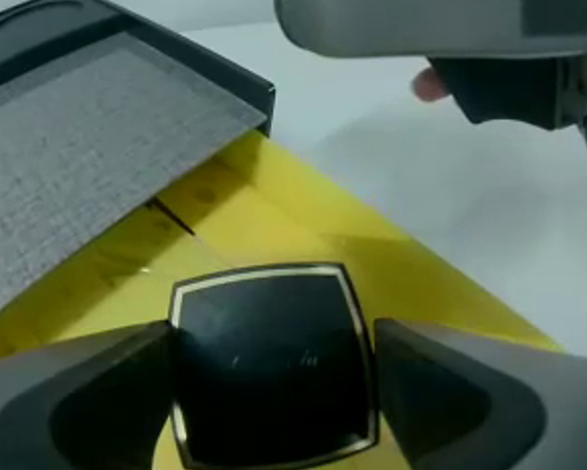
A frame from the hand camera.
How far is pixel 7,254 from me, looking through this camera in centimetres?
9.1 centimeters
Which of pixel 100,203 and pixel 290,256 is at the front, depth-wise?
pixel 100,203
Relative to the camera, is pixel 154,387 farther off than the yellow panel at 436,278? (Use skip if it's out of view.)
no
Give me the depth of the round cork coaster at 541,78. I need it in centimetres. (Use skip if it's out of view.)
skip
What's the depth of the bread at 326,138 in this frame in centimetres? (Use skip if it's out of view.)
skip
